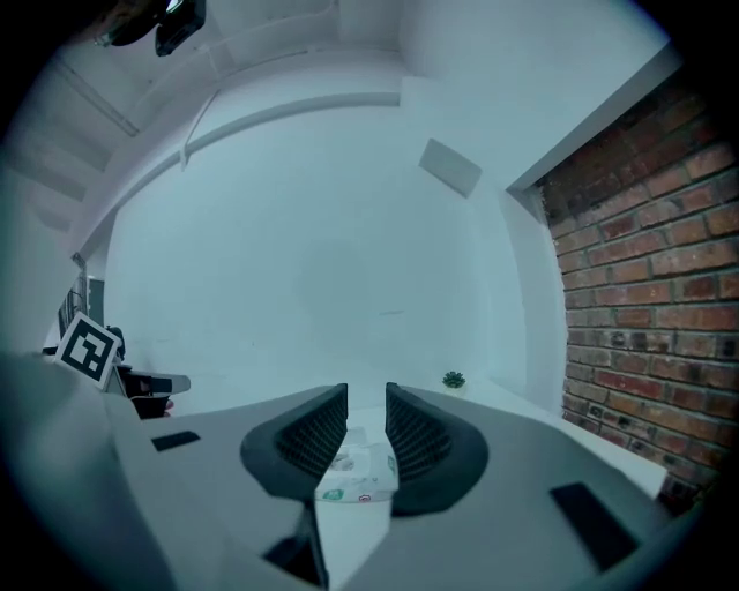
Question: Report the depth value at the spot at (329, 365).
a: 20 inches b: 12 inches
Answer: a

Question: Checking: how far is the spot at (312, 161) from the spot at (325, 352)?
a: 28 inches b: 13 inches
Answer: a

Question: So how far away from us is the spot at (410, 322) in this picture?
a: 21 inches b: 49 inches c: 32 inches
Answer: a

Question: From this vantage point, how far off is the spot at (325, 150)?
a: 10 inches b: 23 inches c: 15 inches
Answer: b

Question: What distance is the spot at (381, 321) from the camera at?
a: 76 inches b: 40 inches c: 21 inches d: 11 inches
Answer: c

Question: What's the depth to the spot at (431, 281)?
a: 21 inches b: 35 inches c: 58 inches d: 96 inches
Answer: a

